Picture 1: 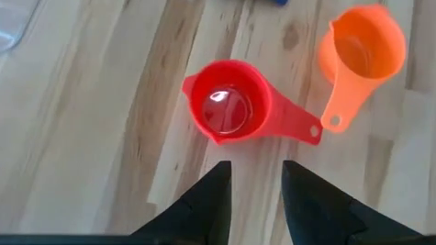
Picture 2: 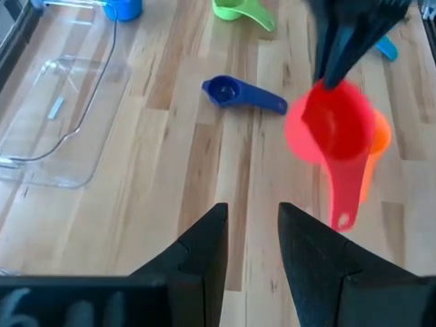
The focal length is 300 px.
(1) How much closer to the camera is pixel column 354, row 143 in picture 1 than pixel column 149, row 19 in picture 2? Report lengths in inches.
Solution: 8.8 inches
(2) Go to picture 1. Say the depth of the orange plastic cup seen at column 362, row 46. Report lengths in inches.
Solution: approximately 13.8 inches
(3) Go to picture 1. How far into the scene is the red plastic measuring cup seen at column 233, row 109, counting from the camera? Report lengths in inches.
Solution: approximately 11.7 inches
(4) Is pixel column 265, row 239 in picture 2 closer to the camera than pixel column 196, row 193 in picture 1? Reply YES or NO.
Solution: NO
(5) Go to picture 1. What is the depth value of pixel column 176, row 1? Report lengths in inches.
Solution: approximately 13.8 inches
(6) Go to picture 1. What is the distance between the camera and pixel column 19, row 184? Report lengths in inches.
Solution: approximately 11.6 inches
